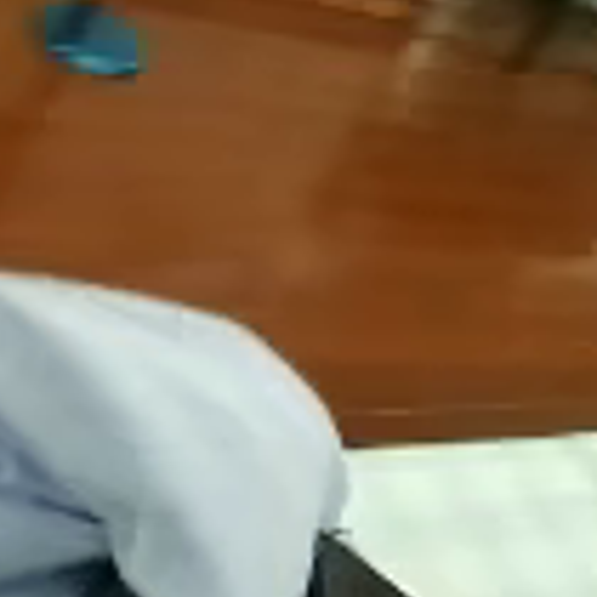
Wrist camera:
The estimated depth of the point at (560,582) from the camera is 39.3 inches.
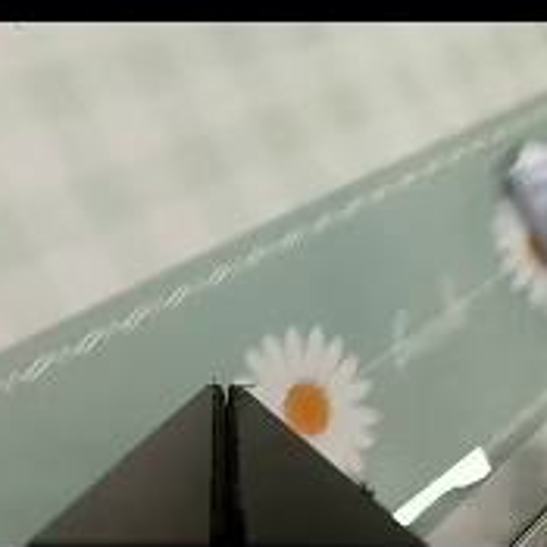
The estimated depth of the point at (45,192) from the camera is 17.8 inches.
